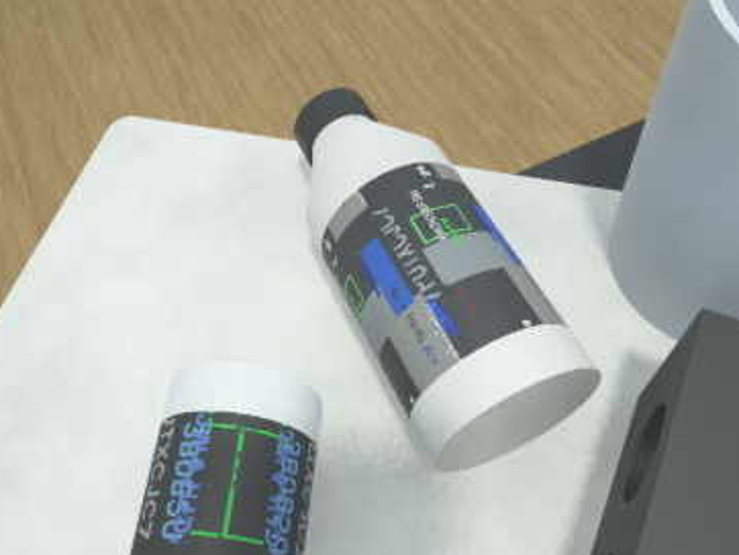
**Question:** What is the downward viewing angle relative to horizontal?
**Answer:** 56°

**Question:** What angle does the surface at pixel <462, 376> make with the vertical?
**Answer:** 60°

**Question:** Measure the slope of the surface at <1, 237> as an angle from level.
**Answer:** 0°

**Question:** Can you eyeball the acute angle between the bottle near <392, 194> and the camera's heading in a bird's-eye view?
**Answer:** 20°

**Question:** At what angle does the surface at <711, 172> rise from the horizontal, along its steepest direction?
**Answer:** 88°

